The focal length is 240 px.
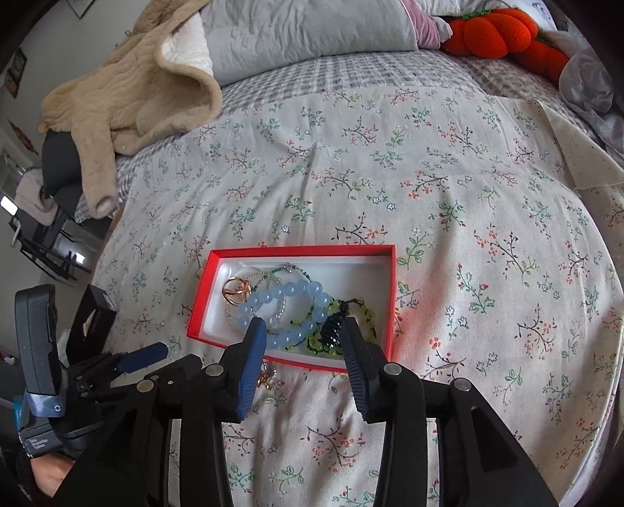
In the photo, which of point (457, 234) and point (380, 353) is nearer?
point (380, 353)

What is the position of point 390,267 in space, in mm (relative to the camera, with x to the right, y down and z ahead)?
(64, 3, 173)

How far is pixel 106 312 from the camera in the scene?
329 mm

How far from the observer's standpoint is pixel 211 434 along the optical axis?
4.8 cm

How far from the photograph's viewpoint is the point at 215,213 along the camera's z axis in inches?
13.38

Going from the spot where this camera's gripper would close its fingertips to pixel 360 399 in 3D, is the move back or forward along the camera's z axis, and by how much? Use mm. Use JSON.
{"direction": "back", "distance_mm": 57}

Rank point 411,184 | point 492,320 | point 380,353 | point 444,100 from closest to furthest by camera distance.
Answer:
point 380,353 → point 492,320 → point 411,184 → point 444,100

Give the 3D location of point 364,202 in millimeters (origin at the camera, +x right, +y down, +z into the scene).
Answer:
(66, -68, 258)

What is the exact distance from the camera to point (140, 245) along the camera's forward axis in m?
0.381

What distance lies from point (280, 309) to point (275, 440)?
0.128m

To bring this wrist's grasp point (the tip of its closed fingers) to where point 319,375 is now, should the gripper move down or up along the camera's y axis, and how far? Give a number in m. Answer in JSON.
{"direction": "down", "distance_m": 0.063}

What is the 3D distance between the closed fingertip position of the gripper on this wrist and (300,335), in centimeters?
5.2

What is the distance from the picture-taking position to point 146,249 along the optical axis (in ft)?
1.206

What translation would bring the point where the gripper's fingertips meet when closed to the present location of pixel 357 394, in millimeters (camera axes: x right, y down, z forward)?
(18, 11, -53)

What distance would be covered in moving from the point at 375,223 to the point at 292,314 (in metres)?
0.129

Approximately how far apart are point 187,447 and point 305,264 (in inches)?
6.82

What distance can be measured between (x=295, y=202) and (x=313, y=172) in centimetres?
5.7

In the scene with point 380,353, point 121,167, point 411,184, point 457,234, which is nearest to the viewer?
point 380,353

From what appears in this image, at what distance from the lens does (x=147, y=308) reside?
12.14 inches

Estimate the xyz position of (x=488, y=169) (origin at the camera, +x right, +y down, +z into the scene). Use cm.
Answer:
(24.5, -12.7, 23.3)

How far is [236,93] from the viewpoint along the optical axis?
0.493 meters

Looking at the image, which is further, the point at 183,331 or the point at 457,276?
the point at 183,331

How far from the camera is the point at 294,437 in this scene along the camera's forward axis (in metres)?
0.175

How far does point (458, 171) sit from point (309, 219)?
0.201 metres

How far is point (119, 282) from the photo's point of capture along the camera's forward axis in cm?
36.7

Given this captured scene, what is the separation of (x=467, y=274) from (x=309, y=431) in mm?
204

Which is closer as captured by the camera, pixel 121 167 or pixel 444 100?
pixel 444 100
